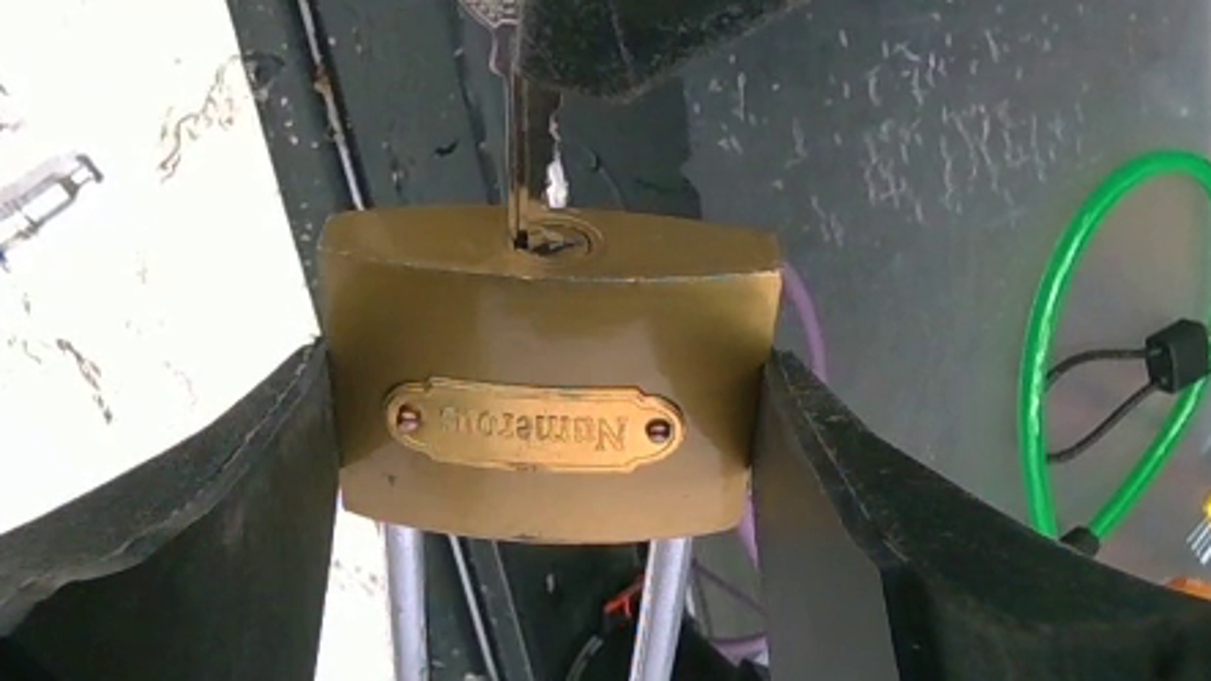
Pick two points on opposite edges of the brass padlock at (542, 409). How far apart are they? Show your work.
True size ~ 4.4 cm
Opposite edges: (537, 540), (552, 212)
Apparent size = sqrt((552 - 537)**2 + (540 - 212)**2) = 328 px
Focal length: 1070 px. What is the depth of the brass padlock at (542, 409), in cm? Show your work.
Distance = focal length * true size / apparent size = 1070 * 4.4 / 328 = 14.4 cm
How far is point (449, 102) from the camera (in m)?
0.35
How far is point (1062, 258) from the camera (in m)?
0.54
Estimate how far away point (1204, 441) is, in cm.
65.7
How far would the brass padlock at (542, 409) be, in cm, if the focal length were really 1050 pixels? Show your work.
Distance = focal length * true size / apparent size = 1050 * 4.4 / 328 = 14.1 cm
